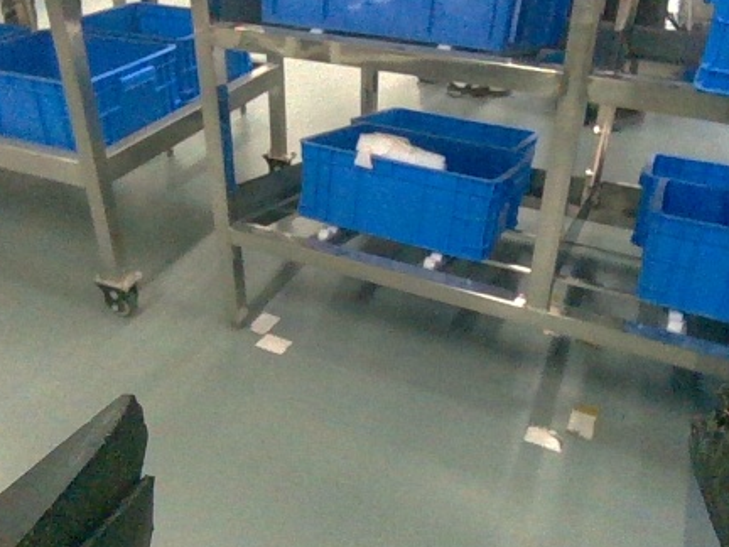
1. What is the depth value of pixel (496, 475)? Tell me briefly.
Relative to the camera, pixel (496, 475) sits at a depth of 48.5 in.
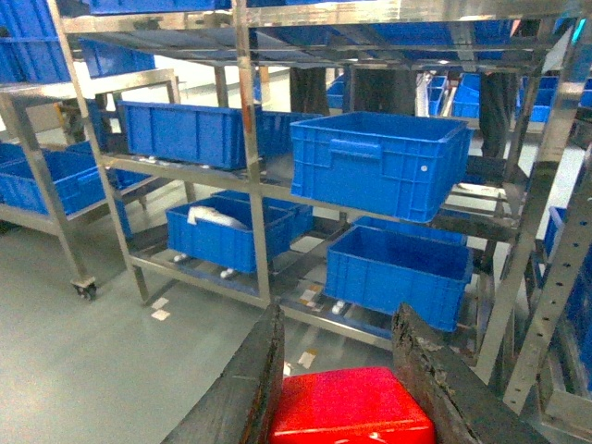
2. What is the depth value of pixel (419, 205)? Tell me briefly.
Relative to the camera, pixel (419, 205) sits at a depth of 28.8 in.
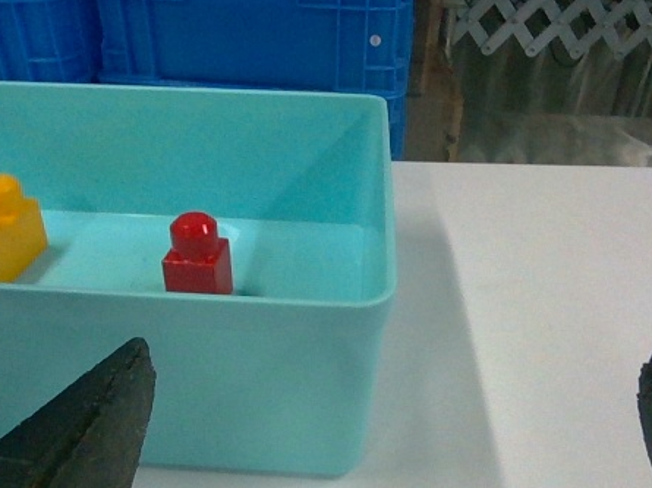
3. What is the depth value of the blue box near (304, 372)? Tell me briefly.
Relative to the camera, the blue box near (304, 372) sits at a depth of 8.5 in.
